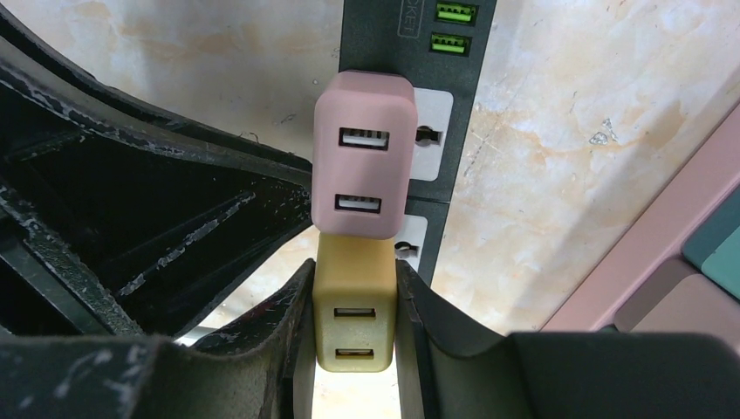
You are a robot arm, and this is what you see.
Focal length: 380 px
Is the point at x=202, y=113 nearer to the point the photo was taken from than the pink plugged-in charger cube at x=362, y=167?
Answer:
no
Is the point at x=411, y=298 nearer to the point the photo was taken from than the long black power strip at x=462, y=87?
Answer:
yes
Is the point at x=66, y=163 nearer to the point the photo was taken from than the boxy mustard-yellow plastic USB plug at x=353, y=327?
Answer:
yes
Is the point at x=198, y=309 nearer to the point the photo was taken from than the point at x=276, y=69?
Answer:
yes
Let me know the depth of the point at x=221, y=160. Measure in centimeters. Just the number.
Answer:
10.5
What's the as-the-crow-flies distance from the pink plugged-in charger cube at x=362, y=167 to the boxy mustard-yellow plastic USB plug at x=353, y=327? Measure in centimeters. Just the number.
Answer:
5.1
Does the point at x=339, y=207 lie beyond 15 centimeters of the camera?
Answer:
no
